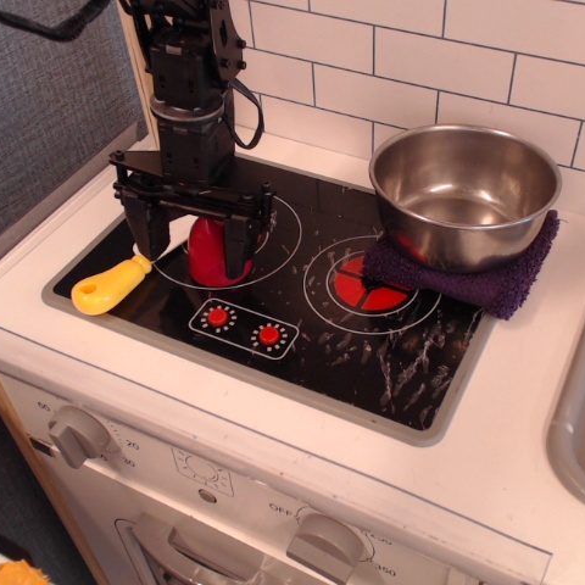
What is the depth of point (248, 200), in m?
0.43
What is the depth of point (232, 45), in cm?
39.3
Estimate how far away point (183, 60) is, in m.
0.38
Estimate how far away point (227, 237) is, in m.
0.44
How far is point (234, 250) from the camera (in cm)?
44.3
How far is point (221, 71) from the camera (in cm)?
38.5
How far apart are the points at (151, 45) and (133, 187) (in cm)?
9.5
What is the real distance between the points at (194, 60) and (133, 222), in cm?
11.8
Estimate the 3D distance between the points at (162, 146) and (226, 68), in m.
0.06
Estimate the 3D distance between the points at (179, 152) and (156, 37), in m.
0.06
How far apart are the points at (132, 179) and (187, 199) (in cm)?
3.4
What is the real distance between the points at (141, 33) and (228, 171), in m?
0.09
